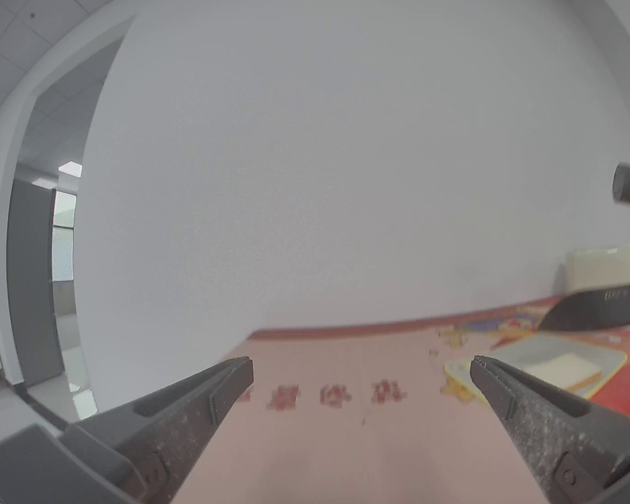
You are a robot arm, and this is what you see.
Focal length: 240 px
| distance camera to the surface at (421, 249) | 24.6 in |
| point-to-point distance the surface at (549, 261)–the surface at (292, 450) | 35.6 in |
| depth gap the surface at (252, 234) vs the surface at (337, 422) | 17.6 in |
